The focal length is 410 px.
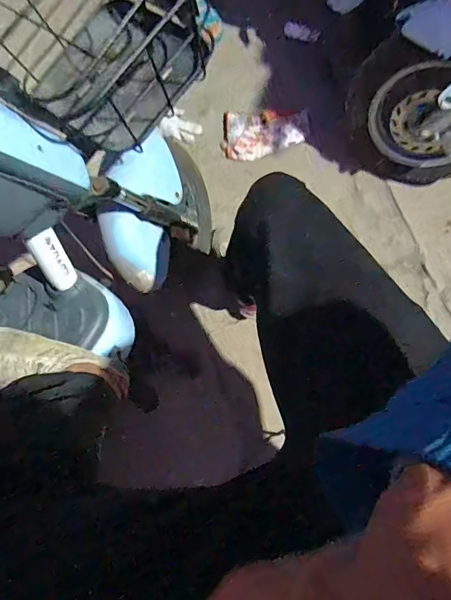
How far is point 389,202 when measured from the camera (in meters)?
1.204

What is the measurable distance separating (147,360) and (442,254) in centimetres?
88.4

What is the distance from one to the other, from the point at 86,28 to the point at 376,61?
0.727 metres

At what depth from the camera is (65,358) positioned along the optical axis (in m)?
0.656

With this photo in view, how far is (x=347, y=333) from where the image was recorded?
0.538 metres

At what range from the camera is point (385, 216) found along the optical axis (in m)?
1.194

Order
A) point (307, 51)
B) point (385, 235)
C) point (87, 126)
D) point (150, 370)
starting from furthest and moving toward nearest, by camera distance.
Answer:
1. point (307, 51)
2. point (385, 235)
3. point (150, 370)
4. point (87, 126)

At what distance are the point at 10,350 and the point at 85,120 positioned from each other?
38.7cm

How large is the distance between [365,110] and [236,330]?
70.1 cm

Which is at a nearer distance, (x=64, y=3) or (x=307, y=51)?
(x=64, y=3)

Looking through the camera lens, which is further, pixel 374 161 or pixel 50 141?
pixel 374 161

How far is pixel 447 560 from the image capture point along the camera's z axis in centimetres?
13.0

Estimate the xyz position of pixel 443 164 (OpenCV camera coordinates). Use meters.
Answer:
(0.597, -0.373, 1.128)

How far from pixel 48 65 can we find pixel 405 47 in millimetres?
800

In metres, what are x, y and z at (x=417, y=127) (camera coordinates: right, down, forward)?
(0.482, -0.435, 1.035)

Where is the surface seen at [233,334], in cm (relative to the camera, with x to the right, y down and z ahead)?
(2.3, 9.2, 111.3)

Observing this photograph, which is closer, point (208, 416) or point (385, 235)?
point (208, 416)

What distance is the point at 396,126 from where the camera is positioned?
1.074 meters

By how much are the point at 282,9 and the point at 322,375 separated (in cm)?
131.5

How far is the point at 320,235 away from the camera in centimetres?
57.7

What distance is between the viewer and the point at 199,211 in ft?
3.690

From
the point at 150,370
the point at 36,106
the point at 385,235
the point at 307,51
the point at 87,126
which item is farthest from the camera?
the point at 307,51

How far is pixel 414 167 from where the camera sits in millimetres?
1160
